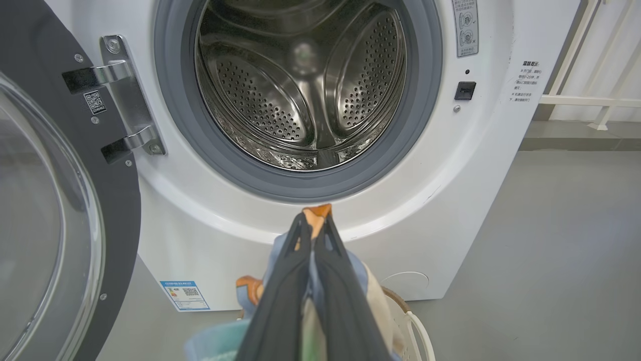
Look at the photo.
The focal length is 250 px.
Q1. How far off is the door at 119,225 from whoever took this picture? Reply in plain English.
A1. The camera is separated from the door at 119,225 by 25.4 cm.

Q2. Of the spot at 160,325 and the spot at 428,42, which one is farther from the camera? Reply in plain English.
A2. Looking at the spot at 428,42 and the spot at 160,325, the one further back is the spot at 160,325.

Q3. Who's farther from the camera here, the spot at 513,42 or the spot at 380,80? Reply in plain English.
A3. Between the spot at 513,42 and the spot at 380,80, the one lying at greater depth is the spot at 380,80.

